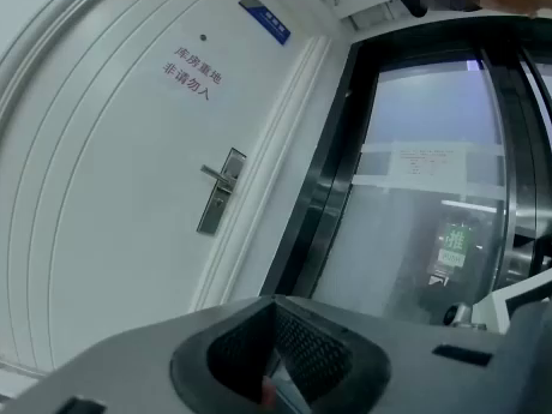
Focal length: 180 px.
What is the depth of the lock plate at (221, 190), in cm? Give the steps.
True size: about 31.1 cm
Edges: (197, 228), (229, 150)
Size in pixels = sqrt((229 - 197)^2 + (228 - 150)^2) = 84 px
Depth = focal length * true size / size in pixels = 180 * 31.1 / 84 = 66.6 cm
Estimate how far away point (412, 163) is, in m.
0.69
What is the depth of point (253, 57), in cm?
63.0
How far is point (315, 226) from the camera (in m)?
0.84
